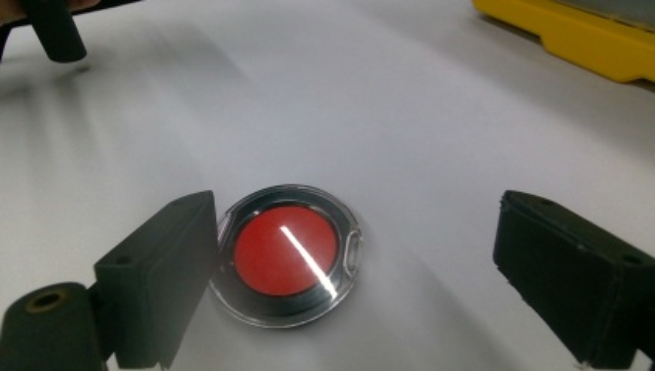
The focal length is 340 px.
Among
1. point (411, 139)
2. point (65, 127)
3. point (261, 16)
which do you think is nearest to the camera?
point (411, 139)

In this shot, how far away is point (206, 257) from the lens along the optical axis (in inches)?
3.56

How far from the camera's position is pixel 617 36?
0.625 feet

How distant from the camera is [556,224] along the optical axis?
7.4 centimetres

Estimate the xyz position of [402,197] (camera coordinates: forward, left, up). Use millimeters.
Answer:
(154, -35, -6)

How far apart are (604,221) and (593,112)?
3.12 inches

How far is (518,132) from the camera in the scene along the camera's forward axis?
7.00 inches

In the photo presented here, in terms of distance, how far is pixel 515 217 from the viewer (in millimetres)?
86

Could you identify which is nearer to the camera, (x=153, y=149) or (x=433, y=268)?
(x=433, y=268)

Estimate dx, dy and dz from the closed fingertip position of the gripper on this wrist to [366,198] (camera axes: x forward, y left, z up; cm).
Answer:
(4.2, -1.0, 0.0)

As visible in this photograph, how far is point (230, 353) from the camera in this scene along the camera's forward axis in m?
0.114

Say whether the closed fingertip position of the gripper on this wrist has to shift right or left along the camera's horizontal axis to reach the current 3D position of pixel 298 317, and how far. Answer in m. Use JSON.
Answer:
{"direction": "left", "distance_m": 0.019}

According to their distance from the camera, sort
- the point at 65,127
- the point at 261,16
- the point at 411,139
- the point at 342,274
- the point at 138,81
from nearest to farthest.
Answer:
the point at 342,274
the point at 411,139
the point at 65,127
the point at 138,81
the point at 261,16

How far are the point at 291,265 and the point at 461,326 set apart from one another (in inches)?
2.53

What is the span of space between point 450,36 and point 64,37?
0.273 meters

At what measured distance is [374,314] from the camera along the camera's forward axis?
0.120 m

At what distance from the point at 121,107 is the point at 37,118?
2.07 inches

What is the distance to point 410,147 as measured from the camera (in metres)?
0.175

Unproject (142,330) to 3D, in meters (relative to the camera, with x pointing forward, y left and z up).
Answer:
(0.062, 0.034, -0.027)

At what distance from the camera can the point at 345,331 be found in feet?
0.382

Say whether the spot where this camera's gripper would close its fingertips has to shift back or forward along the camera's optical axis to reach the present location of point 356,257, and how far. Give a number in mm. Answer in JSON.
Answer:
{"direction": "forward", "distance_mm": 21}

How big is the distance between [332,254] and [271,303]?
3.0 cm

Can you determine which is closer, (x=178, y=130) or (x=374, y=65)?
(x=178, y=130)

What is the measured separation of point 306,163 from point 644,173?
6.21 inches

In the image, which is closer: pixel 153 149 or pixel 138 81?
pixel 153 149

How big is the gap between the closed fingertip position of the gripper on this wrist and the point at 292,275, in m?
0.038

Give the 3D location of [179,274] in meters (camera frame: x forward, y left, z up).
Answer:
(0.074, 0.032, -0.020)
